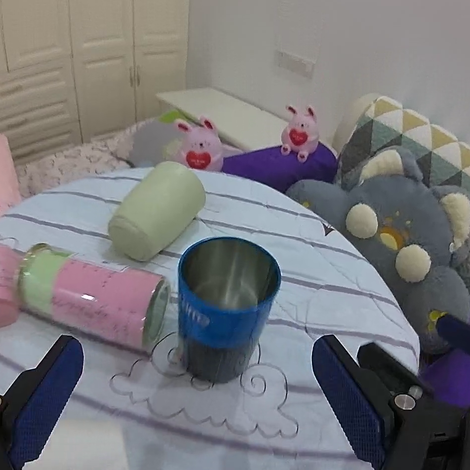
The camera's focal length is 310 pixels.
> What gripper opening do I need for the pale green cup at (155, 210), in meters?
0.074 meters
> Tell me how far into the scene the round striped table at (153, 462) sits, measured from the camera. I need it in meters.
0.191 meters
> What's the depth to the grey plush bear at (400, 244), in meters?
0.645 meters
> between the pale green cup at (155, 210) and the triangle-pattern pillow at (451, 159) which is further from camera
the triangle-pattern pillow
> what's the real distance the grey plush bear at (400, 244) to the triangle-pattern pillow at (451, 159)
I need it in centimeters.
33.1 centimeters
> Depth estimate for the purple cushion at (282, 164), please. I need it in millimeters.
809 millimeters
